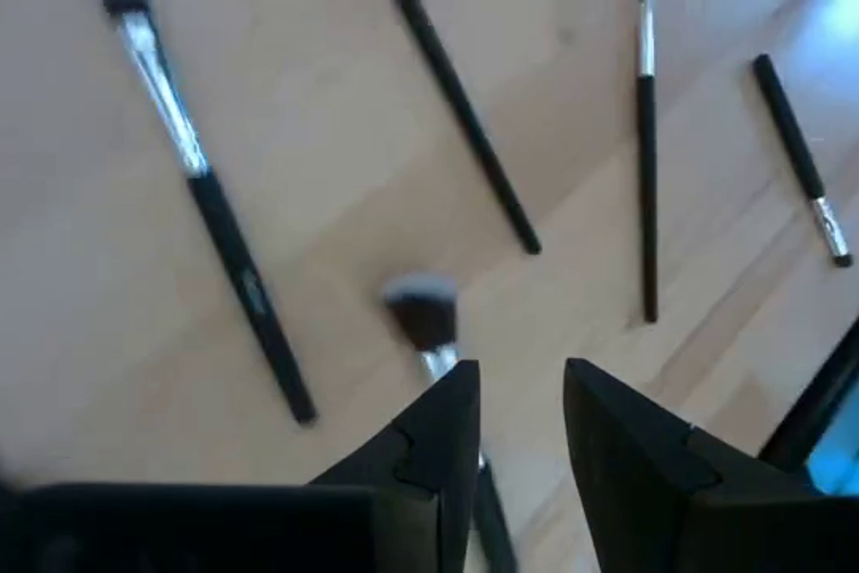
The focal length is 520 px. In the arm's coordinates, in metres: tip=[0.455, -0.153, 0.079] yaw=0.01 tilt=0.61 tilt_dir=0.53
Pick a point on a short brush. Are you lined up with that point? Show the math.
Short brush: at (427, 323)
Spot straight below the gripper: (373, 337)
Error right in the image ≈ 0.020 m
Error up in the image ≈ 0.004 m
Image right, in the arm's axes = (cos(yaw), sin(yaw)) = (cos(0.01), sin(0.01)) = (1.000, 0.010)
Image up, in the arm's axes = (-sin(yaw), cos(yaw)) = (-0.010, 1.000)
Move = error right × image right + error up × image up = 0.020 × (1.000, 0.010) + 0.004 × (-0.010, 1.000) = (0.020, 0.004) m
Goal = tip + move = (0.455, -0.153) + (0.020, 0.004) = (0.475, -0.149) m
Length of the move = √(0.020² + 0.004²) = 0.02040 m
Lined up (within 0.02 m)? 0.02040 ≥ 0.02, so no
